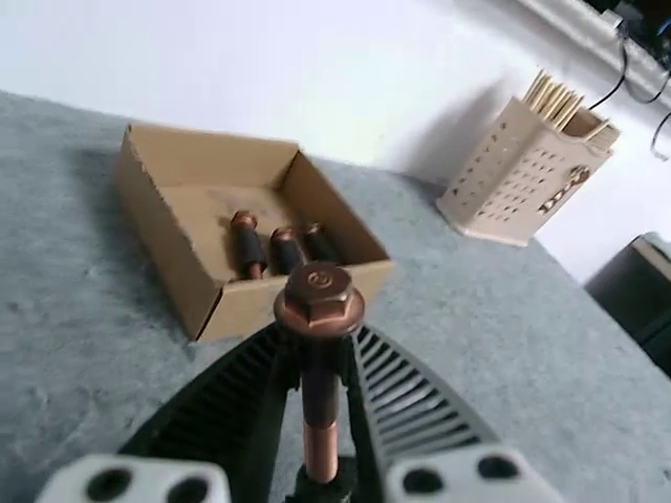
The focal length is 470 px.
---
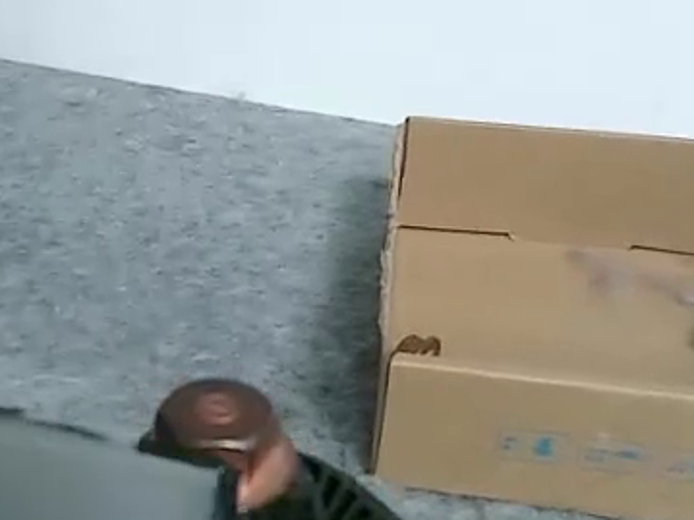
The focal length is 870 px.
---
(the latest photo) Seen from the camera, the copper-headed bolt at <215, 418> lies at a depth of 11.1 cm.
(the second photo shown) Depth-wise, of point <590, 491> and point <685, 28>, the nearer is point <590, 491>.
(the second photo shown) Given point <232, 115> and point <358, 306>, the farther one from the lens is point <232, 115>.
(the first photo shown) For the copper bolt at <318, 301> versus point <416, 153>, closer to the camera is the copper bolt at <318, 301>.
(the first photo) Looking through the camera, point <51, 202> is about 30.6 cm away.
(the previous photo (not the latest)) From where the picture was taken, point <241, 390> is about 9.7 cm away.
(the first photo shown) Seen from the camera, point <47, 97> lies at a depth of 39.2 cm.
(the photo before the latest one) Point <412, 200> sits 60.1 cm from the camera.
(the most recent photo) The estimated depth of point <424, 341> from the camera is 33.0 cm.
